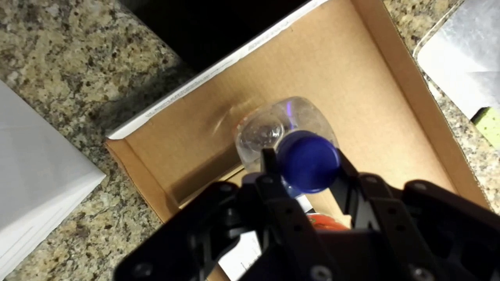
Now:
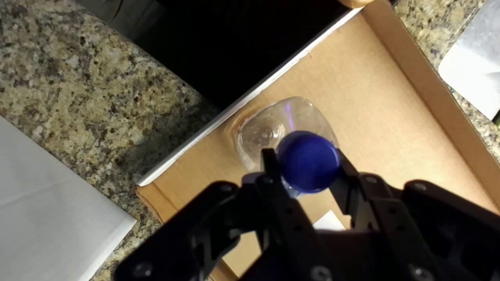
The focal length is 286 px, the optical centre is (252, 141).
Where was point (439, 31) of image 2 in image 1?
[421, 19]
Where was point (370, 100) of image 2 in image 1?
[346, 79]
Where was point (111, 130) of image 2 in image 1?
[87, 83]
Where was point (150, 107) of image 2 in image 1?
[127, 65]
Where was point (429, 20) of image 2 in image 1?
[413, 6]
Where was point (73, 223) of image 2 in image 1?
[36, 163]
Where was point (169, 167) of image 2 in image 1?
[142, 125]
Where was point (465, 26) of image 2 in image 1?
[448, 16]
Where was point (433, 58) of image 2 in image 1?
[413, 45]
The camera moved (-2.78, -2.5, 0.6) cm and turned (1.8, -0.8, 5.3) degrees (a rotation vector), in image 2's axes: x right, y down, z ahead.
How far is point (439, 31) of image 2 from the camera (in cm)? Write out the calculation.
Match in image 1: (421, 19)
Lens distortion: small
With the camera's turn undone = (421, 19) rotated by (-1.8, 0.8, -5.3) degrees = (413, 13)
Disparity in x = 413 - 439 = -26 px
Pixels from centre = 413 - 252 = 161 px
Depth = (focal length × move right - pixels from centre × move ahead) / disparity = (286 × (-2.78) - 161 × 0.6) / (-26) = (-795.08 - 96.6) / (-26) = -891.68 / (-26) = 34.3 cm
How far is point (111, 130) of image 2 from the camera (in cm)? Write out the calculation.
Match in image 1: (87, 83)
Lens distortion: small
With the camera's turn undone = (87, 83) rotated by (-1.8, 0.8, -5.3) degrees = (89, 108)
Disparity in x = 89 - 111 = -22 px
Pixels from centre = 89 - 252 = -163 px
Depth = (focal length × move right - pixels from centre × move ahead) / disparity = (286 × (-2.78) - (-163) × 0.6) / (-22) = (-795.08 - (-97.8)) / (-22) = -697.28 / (-22) = 31.7 cm
